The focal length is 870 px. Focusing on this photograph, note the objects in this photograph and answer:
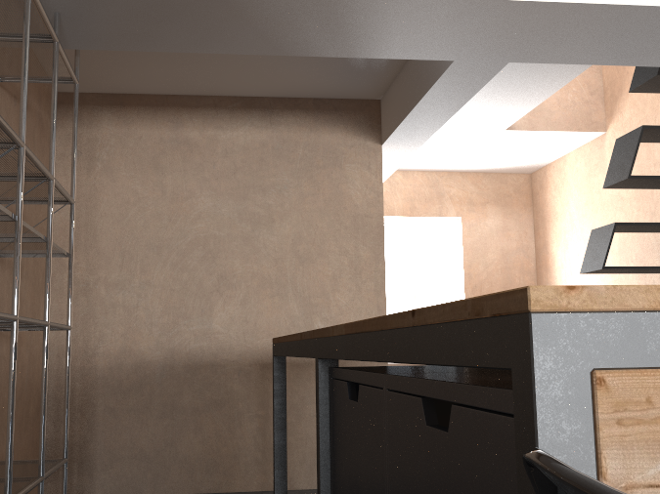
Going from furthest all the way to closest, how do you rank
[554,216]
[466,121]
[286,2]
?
[554,216] → [466,121] → [286,2]

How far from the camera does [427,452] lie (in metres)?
1.27

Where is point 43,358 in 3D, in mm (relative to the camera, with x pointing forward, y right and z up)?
(3316, -1090, -425)

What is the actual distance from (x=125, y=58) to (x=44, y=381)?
2.34m

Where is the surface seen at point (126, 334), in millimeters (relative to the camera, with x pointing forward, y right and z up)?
(5509, -1287, -552)

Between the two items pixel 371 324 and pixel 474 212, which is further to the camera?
pixel 474 212

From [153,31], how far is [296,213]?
2.23 meters

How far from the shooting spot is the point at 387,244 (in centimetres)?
835

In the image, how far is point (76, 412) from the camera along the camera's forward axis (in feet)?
17.8

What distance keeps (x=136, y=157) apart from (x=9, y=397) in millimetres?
3101

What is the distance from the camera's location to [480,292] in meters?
8.35

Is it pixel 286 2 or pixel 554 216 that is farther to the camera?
pixel 554 216

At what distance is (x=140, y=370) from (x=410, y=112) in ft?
7.63

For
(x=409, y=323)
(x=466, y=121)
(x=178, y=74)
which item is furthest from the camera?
(x=466, y=121)

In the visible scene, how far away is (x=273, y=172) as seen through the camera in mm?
5767

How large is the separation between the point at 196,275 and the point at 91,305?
68 centimetres

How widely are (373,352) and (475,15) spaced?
2414 mm

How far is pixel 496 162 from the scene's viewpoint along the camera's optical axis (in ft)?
26.4

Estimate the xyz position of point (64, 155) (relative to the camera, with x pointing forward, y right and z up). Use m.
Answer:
(5.59, -1.72, 0.59)

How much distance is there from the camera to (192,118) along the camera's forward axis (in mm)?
5731

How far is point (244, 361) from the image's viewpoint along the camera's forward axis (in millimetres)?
5594

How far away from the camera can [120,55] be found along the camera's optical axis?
4.94 m

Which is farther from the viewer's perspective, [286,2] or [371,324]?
[286,2]
